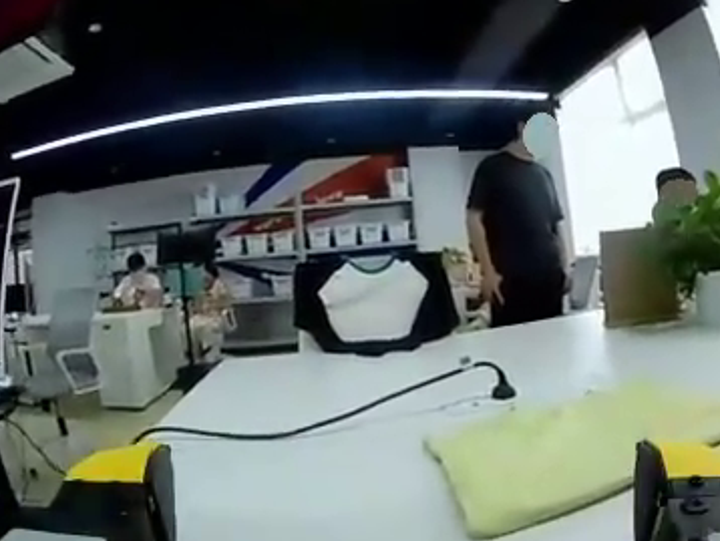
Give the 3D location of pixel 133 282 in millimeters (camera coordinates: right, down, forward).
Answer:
(-2433, 138, 4075)

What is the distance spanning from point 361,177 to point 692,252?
4760 millimetres

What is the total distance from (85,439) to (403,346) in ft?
7.94

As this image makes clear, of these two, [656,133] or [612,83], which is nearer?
[656,133]

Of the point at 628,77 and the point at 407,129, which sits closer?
the point at 628,77

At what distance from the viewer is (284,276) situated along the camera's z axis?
518.4cm

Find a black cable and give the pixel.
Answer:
[334, 419]

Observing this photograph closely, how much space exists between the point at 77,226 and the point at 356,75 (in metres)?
4.40

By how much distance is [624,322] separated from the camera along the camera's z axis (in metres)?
0.93

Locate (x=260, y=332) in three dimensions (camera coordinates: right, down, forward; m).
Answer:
(-1.228, 0.759, 5.064)

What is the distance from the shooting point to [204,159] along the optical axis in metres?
5.21

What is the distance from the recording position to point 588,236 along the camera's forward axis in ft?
12.49

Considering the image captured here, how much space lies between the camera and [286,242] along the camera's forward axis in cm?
519.7

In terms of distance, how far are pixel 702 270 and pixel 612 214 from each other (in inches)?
121.05

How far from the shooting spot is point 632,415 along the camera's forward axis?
1.292 ft

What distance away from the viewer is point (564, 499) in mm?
274

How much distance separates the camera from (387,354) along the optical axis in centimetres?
100.4

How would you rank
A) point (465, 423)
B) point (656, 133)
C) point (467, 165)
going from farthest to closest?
point (467, 165), point (656, 133), point (465, 423)
